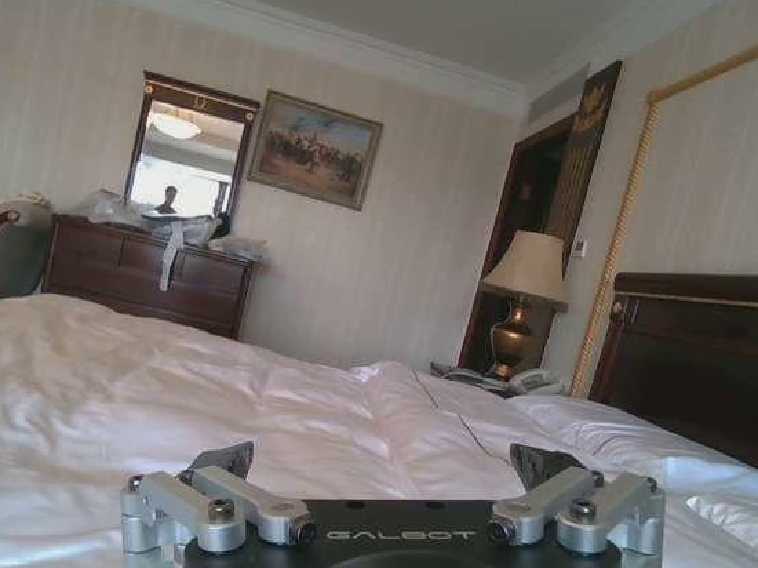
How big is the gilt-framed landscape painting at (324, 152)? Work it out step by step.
Physical span ~ 79.6 cm
Edges: (258, 134), (371, 166)
Span in pixels = sqrt((371 - 258)**2 + (166 - 134)**2) = 117 px
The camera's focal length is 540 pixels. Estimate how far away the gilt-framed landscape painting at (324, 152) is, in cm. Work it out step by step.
Distance from the camera = focal length * physical span / span in pixels = 540 * 79.6 / 117 = 367.4 cm
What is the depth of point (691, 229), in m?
1.938
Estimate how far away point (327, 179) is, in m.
3.742
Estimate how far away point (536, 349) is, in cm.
280.9
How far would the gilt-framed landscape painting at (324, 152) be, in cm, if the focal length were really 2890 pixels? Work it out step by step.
Distance from the camera = focal length * physical span / span in pixels = 2890 * 79.6 / 117 = 1966.2 cm
